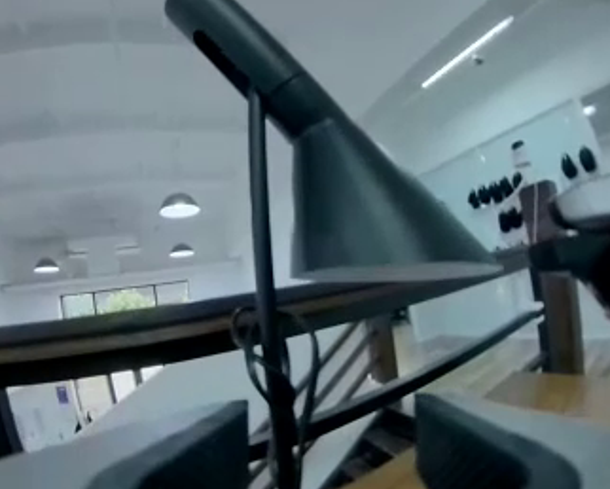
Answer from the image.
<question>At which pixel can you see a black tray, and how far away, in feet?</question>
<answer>Not found</answer>
